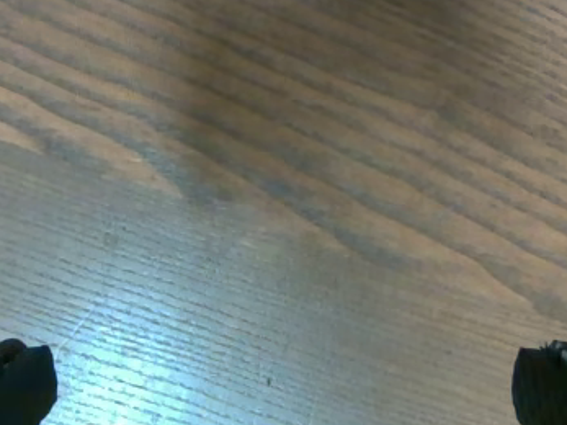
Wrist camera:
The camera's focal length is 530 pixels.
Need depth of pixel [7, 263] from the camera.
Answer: It's about 216 millimetres away.
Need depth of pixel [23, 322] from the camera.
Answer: It's about 218 millimetres away.
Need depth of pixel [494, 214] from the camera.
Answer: It's about 233 millimetres away.
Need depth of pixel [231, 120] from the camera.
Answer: It's about 221 millimetres away.
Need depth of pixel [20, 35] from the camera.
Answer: It's about 211 millimetres away.
